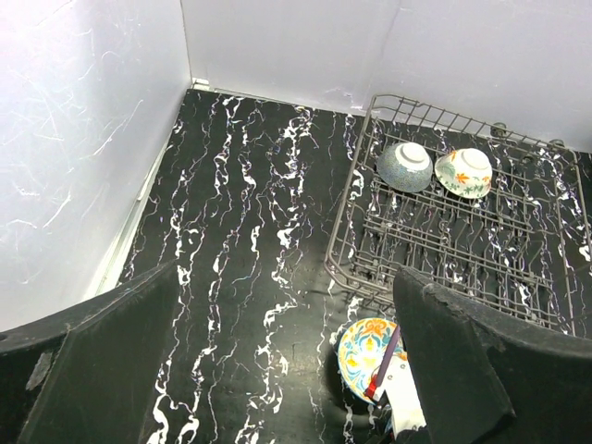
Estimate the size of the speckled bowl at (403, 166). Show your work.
Real span ≈ 10.7 cm
Edges: (376, 167), (432, 167)
Span in the image = 432 - 376 = 56 px
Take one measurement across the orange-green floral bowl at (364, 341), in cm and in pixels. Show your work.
Real span ≈ 10.5 cm
Edges: (351, 390), (372, 319)
Span in the image = sqrt((372 - 351)^2 + (390 - 319)^2) = 74 px
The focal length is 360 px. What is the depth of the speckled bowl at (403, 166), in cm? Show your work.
Depth = focal length * real span / span in the image = 360 * 10.7 / 56 = 68.8 cm
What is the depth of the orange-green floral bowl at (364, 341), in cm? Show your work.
Depth = focal length * real span / span in the image = 360 * 10.5 / 74 = 51.1 cm
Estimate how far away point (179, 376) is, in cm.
51.7
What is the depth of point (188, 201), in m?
0.666
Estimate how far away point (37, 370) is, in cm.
6.2
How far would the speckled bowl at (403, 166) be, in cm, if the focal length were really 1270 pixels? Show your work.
Depth = focal length * real span / span in the image = 1270 * 10.7 / 56 = 242.7 cm
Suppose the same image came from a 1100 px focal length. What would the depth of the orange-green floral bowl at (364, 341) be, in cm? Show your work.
Depth = focal length * real span / span in the image = 1100 * 10.5 / 74 = 156.1 cm
